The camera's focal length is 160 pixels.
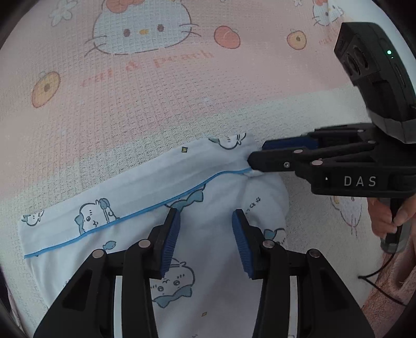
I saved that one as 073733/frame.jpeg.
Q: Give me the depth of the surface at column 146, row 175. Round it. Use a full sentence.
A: The camera sees the surface at column 146, row 175 at a depth of 0.12m.
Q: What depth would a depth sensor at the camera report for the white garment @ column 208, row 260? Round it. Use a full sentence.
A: The camera sees the white garment @ column 208, row 260 at a depth of 0.11m.
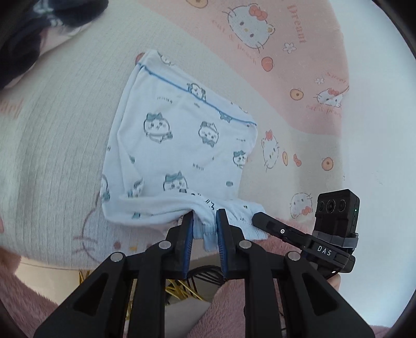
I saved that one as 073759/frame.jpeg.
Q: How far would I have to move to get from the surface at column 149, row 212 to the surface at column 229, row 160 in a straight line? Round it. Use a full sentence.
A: Going straight from the surface at column 149, row 212 to the surface at column 229, row 160 covers 0.17m.
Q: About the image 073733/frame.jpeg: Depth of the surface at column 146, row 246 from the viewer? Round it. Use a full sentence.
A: Relative to the camera, the surface at column 146, row 246 sits at a depth of 0.07m.
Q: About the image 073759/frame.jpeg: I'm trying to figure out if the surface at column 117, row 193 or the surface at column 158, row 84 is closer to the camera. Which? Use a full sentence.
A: Of the surface at column 117, row 193 and the surface at column 158, row 84, nearest the camera position is the surface at column 117, row 193.
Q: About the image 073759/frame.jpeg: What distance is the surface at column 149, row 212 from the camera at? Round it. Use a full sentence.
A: The camera sees the surface at column 149, row 212 at a depth of 0.13m.
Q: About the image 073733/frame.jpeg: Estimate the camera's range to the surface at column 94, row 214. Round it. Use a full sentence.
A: The estimated depth of the surface at column 94, row 214 from the camera is 0.10m.
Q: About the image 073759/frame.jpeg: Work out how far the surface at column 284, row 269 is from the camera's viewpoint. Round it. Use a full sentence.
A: Along the camera's viewing axis, the surface at column 284, row 269 is 0.06m out.
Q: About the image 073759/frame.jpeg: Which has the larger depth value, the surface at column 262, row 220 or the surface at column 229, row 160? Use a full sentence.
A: Comparing how far the surface at column 262, row 220 and the surface at column 229, row 160 are from the camera, the farther is the surface at column 229, row 160.
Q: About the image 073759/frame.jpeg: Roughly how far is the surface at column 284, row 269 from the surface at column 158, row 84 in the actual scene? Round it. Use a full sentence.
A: A string stretched from the surface at column 284, row 269 to the surface at column 158, row 84 would measure 0.22m.
